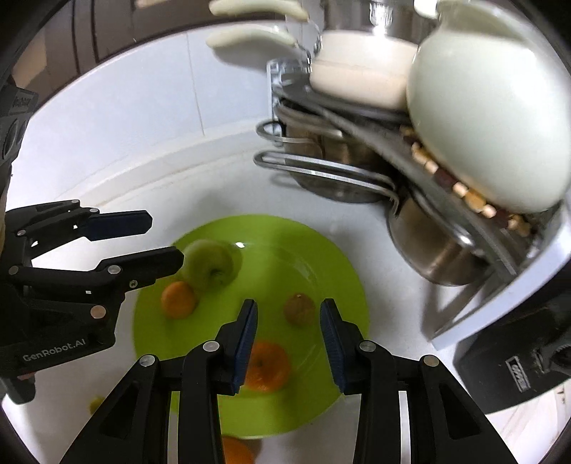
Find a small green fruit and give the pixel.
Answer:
(94,402)

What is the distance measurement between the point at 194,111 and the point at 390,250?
368 mm

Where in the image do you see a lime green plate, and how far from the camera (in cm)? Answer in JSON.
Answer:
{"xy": [285, 243], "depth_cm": 23.3}

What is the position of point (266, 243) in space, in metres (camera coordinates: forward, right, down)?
(0.236, -0.025, -0.002)

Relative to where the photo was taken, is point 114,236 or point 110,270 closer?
point 110,270

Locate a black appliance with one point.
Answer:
(516,357)

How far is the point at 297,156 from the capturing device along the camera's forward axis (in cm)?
23.4

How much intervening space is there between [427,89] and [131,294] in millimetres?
333

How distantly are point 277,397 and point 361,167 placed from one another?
24.4cm

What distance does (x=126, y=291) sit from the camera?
8.8cm

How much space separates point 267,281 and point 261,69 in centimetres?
33.7

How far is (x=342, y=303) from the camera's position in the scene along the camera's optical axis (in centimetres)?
18.8

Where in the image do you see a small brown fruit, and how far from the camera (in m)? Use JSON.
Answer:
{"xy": [299, 309], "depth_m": 0.173}

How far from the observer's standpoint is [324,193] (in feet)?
0.95

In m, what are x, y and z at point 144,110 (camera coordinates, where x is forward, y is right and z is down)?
(0.250, -0.235, -0.220)

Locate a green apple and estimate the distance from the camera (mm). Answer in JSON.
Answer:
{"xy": [209, 265], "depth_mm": 178}

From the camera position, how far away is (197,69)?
0.787ft

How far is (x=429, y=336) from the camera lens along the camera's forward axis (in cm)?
17.6

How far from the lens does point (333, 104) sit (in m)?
0.19

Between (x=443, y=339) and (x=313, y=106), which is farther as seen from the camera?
(x=313, y=106)

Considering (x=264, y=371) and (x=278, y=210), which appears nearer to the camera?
(x=264, y=371)

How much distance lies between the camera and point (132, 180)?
31.5 centimetres
